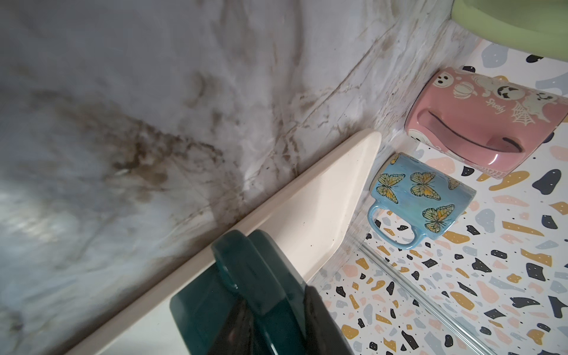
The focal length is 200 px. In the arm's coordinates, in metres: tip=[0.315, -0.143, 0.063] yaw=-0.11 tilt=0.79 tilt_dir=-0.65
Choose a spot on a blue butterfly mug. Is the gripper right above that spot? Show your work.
Blue butterfly mug: pixel (427, 197)
Where the gripper would land: (219, 221)
Offset right in the image: about 0.258 m
Offset up in the image: about -0.115 m (as if seen from straight overhead; perspective puts the point's pixel above the landing spot)
Image right, in the arm's axes = (cos(yaw), sin(yaw)) = (cos(-0.11), sin(-0.11)) = (0.994, -0.110)
Image up, in the arm's axes = (-sin(yaw), cos(yaw)) = (0.110, 0.994)
Move = offset right * image right + offset up * image up = 0.258 * (0.994, -0.110) + (-0.115) * (0.110, 0.994) = (0.244, -0.143) m
Target = tip + move = (0.315, -0.143) + (0.244, -0.143) = (0.559, -0.286) m
Length of the move = sqrt(0.244^2 + (-0.143)^2) = 0.283 m
Lined up (within 0.02 m)? 0.283 >= 0.02, so no
